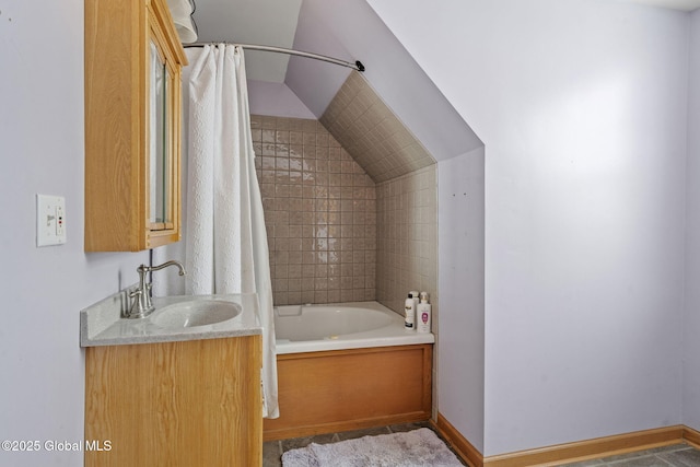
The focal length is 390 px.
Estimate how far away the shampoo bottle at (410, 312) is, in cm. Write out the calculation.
Endpoints: (412, 290), (408, 329)
Real size: about 24.7 cm
Apparent size = sqrt((412 - 408)^2 + (329 - 290)^2) = 39 px
Distance = focal length * real size / apparent size = 390 * 24.7 / 39 = 247.0 cm
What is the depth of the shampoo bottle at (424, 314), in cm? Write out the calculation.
Endpoints: (423, 291), (423, 333)
Real size: about 25.4 cm
Apparent size = 333 - 291 = 42 px
Distance = focal length * real size / apparent size = 390 * 25.4 / 42 = 235.9 cm
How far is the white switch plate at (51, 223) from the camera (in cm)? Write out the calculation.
Endpoints: (51, 195), (51, 245)
Real size: about 11.9 cm
Apparent size = 245 - 195 = 50 px
Distance = focal length * real size / apparent size = 390 * 11.9 / 50 = 92.8 cm
